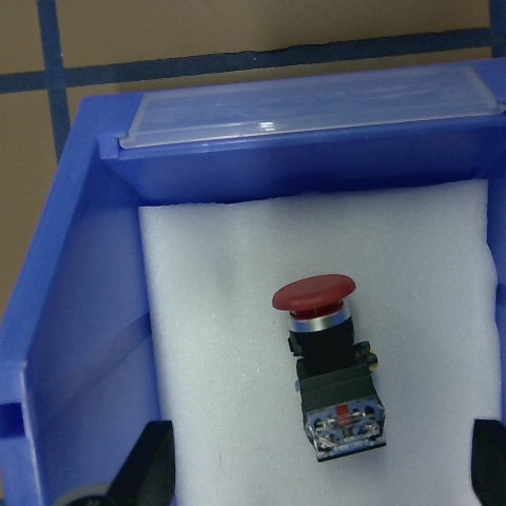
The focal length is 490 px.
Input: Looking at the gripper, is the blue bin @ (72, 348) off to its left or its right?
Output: Looks like left.
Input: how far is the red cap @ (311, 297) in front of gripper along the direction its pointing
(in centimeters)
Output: About 5.0 cm.
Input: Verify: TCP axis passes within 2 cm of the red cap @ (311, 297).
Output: no
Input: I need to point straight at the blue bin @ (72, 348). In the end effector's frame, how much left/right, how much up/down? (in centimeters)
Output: You'd move 8.6 cm left and 2.5 cm up.
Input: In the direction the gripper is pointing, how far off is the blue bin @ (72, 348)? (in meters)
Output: Looks like 0.007 m.
